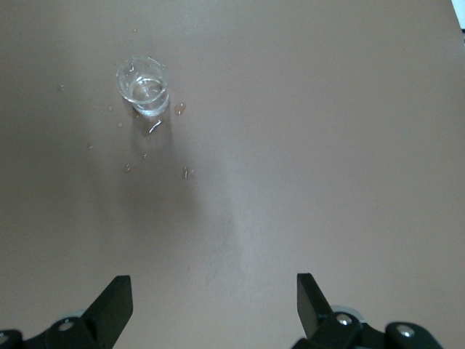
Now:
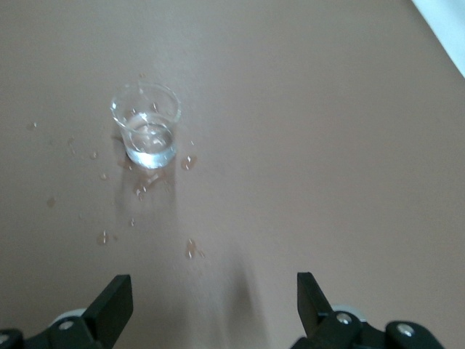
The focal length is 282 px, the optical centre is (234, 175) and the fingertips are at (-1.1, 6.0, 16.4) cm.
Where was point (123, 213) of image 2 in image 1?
[137, 150]
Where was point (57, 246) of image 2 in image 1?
[99, 174]
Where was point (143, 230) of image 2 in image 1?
[152, 161]
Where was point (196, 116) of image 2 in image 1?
[183, 69]
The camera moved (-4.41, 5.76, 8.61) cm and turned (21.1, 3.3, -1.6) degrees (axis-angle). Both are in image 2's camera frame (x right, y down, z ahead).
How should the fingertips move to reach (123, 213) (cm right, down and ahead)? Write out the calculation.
Match in image 1: (137, 150)
Lens distortion: small
Without the rotation = (137, 150) rotated by (-21.1, -3.3, 1.6) degrees = (114, 254)
Shift in y = 254 - 213 = 41 px
Pixels from centre = 254 - 175 = 79 px
Depth = (focal length * move down - pixels from centre * move ahead) / shift = (282 * 5.76 - 79 * 8.61) / 41 = (1624.32 - 680.19) / 41 = 944.13 / 41 = 23.0 cm
Right of the camera = (x - centre x) * depth / focal length = (123 - 234) * 23.0 / 282 = -9.1 cm
Down from the camera = (y - centre y) * depth / focal length = (213 - 175) * 23.0 / 282 = 3.1 cm
Offset = (right, down, depth) - fingertips = (-9.1, 3.1, 23.0) - (-1.1, 6.0, 16.4) = (-8.0, -2.9, 6.6) cm
Between the fingers? no
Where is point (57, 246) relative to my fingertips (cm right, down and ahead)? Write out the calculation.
Match in image 1: (99, 174)
Lens distortion: small
Without the rotation = (99, 174) rotated by (-21.1, -3.3, 1.6) degrees = (67, 280)
Shift in y = 280 - 246 = 34 px
Pixels from centre = 280 - 175 = 105 px
Depth = (focal length * move down - pixels from centre * move ahead) / shift = (282 * 5.76 - 105 * 8.61) / 34 = (1624.32 - 904.05) / 34 = 720.27 / 34 = 21.2 cm
Right of the camera: about -13.5 cm
Down from the camera: about 5.3 cm
Offset = (right, down, depth) - fingertips = (-13.5, 5.3, 21.2) - (-1.1, 6.0, 16.4) = (-12.4, -0.7, 4.8) cm
Between the fingers? no
